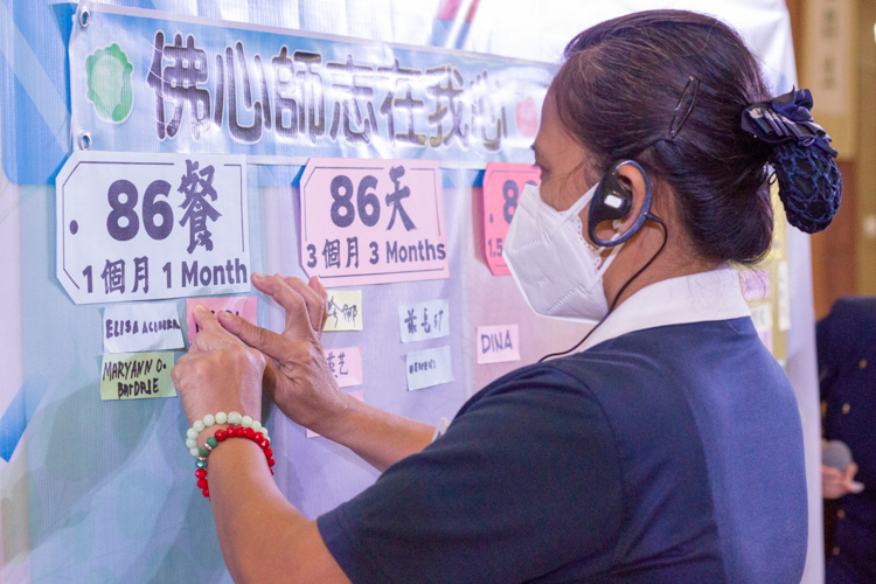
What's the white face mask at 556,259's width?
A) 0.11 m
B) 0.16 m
A)
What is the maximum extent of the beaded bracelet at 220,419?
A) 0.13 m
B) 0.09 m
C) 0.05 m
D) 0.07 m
D)
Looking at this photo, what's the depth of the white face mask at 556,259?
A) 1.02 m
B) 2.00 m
A)
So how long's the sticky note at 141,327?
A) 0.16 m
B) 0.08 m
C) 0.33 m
B)
